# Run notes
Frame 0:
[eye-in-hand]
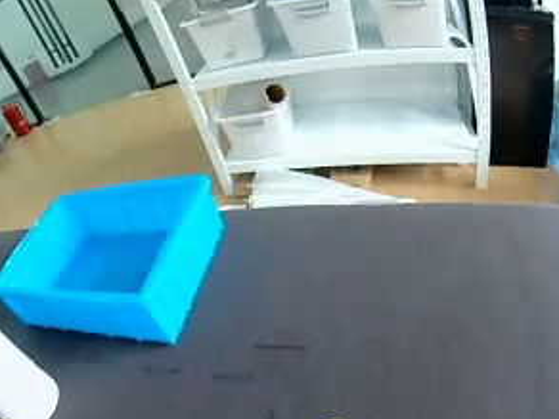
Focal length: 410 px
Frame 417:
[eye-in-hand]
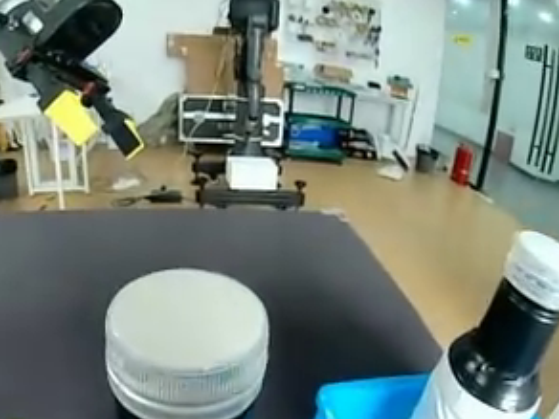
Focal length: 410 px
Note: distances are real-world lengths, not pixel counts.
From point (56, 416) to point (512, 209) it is 13.9 ft.
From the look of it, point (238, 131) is 8.5 ft from the camera.
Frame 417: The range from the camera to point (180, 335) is 0.3 ft.
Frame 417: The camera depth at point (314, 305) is 1.5 ft.
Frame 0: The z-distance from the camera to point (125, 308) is 1.0 ft.
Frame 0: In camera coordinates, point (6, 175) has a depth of 10.3 ft.
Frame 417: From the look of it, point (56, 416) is 0.8 ft from the camera.
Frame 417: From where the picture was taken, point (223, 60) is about 12.8 ft away.
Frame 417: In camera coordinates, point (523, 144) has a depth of 11.4 ft.
